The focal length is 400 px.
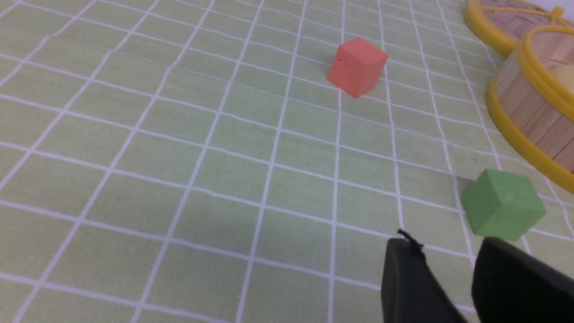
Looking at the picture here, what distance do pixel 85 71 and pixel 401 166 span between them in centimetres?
25.2

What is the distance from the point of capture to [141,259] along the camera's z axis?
21.4cm

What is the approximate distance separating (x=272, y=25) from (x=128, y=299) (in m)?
0.318

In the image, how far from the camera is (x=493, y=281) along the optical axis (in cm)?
10.2

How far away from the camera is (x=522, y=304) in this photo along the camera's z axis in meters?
0.092

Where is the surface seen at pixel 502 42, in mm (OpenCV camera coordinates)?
(273, -159, 524)

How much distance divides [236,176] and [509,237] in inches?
7.75

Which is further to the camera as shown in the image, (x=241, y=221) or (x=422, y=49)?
(x=422, y=49)

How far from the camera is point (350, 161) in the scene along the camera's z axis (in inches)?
12.16

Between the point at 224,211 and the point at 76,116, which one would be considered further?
the point at 76,116

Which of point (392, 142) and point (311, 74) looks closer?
point (392, 142)

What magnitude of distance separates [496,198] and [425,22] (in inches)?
13.48

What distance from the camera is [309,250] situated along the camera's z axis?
24.4cm

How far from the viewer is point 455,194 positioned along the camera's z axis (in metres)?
0.311

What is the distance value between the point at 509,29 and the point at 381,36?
0.654 feet

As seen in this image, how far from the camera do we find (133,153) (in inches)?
10.33

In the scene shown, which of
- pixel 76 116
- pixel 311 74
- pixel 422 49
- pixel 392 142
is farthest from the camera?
pixel 422 49

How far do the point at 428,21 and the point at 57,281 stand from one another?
51.8 centimetres

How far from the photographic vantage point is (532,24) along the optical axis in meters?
0.543

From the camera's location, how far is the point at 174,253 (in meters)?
0.221

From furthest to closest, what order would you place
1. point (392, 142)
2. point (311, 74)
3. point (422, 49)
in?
point (422, 49) > point (311, 74) > point (392, 142)

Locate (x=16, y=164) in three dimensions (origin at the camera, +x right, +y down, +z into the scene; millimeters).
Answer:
(-159, -1, 236)

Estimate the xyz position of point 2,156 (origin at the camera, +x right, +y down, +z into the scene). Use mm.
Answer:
(-168, -6, 237)
